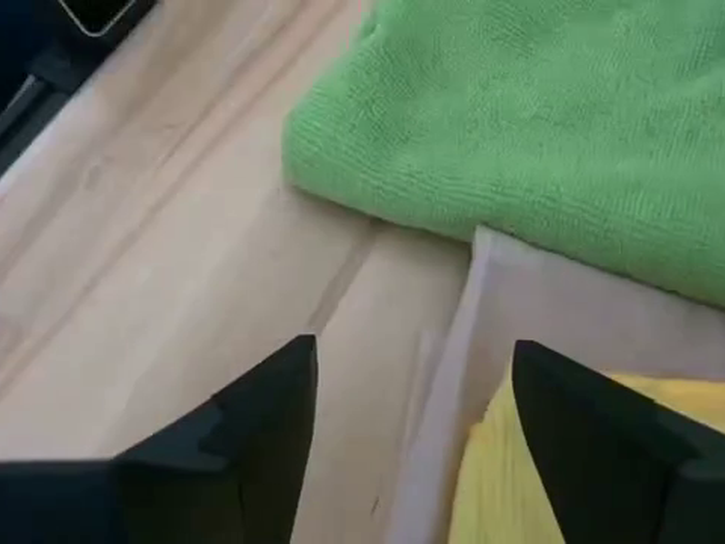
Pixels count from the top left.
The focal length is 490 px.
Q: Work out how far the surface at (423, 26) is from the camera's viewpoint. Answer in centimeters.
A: 16.1 centimeters
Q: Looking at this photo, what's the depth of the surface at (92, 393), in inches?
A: 5.9 inches
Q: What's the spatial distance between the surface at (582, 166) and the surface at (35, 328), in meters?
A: 0.182 meters
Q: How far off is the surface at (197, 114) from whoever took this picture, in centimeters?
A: 18.3 centimeters
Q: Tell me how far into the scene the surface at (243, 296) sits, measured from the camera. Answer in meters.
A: 0.158 meters
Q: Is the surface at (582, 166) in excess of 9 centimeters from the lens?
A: yes
